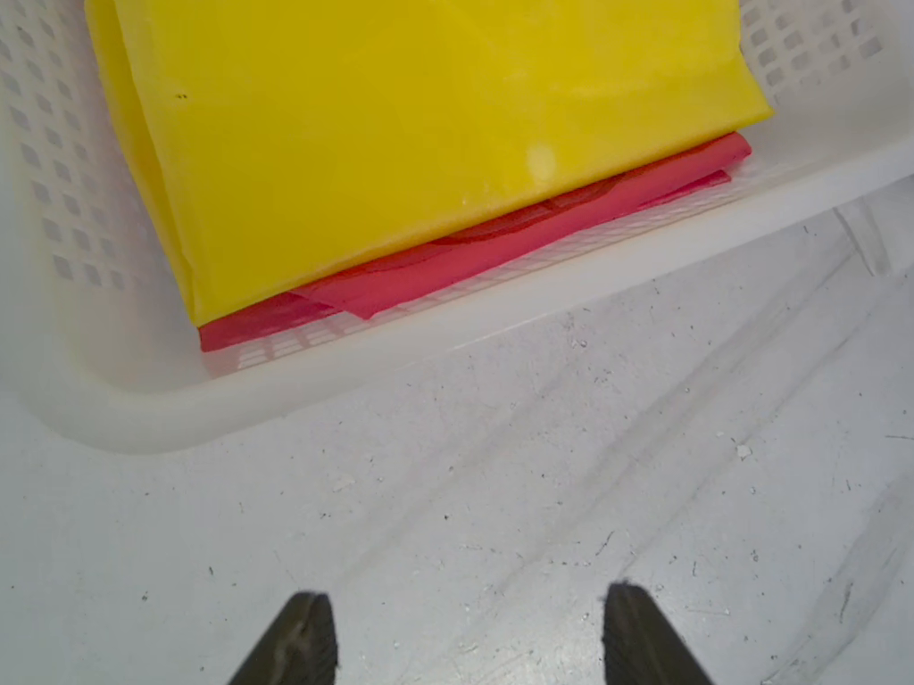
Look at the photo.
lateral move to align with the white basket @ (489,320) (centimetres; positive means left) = -1.5
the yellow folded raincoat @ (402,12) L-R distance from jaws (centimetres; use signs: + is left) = 1.4
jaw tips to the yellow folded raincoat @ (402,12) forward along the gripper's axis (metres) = 0.165
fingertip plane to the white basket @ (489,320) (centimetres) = 9.2
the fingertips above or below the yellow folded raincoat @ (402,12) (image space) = below
